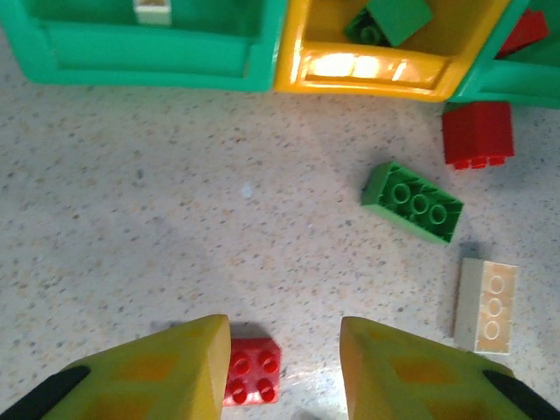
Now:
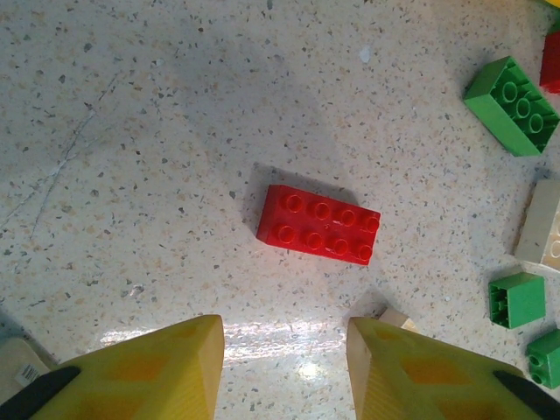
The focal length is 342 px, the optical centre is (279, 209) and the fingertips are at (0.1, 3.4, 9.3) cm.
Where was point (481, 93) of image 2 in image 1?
[372, 201]
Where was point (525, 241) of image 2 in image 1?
[460, 324]
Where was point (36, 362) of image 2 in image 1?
out of view
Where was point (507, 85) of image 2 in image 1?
[397, 187]
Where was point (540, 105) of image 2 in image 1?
[439, 195]
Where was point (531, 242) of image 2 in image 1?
[465, 327]
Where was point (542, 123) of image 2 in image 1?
[444, 213]
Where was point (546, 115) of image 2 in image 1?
[449, 202]
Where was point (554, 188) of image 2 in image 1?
[476, 269]
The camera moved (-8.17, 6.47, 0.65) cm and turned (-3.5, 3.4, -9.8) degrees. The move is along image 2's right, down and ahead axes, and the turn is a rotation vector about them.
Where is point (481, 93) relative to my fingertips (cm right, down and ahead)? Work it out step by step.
Match in image 1: (372, 201)
Lens distortion: small
Corrected for the turn = (372, 201) rotated by (3.5, -3.4, 9.8) degrees = (353, 194)
Parallax in x = 353 - 481 = -128 px
Pixels from centre = 353 - 279 = 74 px
Depth = (focal length * move right - pixels from centre * move ahead) / parallax = (342 * (-8.17) - 74 * 0.65) / (-128) = (-2794.14 - 48.1) / (-128) = -2842.24 / (-128) = 22.2 cm
Right of the camera ~ 13.3 cm
Down from the camera ~ -7.7 cm
Offset = (right, down, depth) - fingertips = (13.3, -7.7, 22.2) - (0.1, 3.4, 9.3) = (13.2, -11.1, 12.9) cm
Between the fingers? no
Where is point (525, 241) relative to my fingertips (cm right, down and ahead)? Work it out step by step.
Match in image 1: (460, 324)
Lens distortion: small
Corrected for the turn = (460, 324) rotated by (3.5, -3.4, 9.8) degrees = (412, 324)
Parallax in x = 412 - 525 = -113 px
Pixels from centre = 412 - 279 = 133 px
Depth = (focal length * move right - pixels from centre * move ahead) / parallax = (342 * (-8.17) - 133 * 0.65) / (-113) = (-2794.14 - 86.45) / (-113) = -2880.59 / (-113) = 25.5 cm
Right of the camera ~ 18.6 cm
Down from the camera ~ 2.4 cm
Offset = (right, down, depth) - fingertips = (18.6, 2.4, 25.5) - (0.1, 3.4, 9.3) = (18.5, -1.0, 16.2) cm
Between the fingers? no
